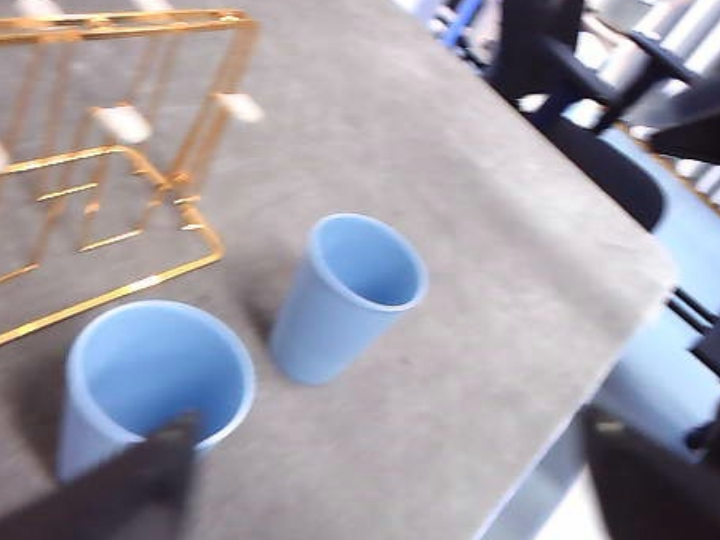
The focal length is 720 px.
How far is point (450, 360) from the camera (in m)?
0.603
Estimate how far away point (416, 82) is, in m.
0.914
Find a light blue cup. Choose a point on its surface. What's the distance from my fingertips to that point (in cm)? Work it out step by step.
Where the fingertips would meet: at (390, 432), depth ≈ 13.3 cm
Light blue cup: at (363, 276), depth ≈ 49.1 cm
Forward = object depth - fingertip depth = 49.1 - 13.3 = 35.8 cm
Right of the fingertips ≈ -1.8 cm
Down from the fingertips ≈ -3.4 cm
Straight-line distance = √(forward² + right² + down²) = √(35.8² + (-1.8)² + (-3.4)²) = 36.0 cm
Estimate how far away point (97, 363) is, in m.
0.358
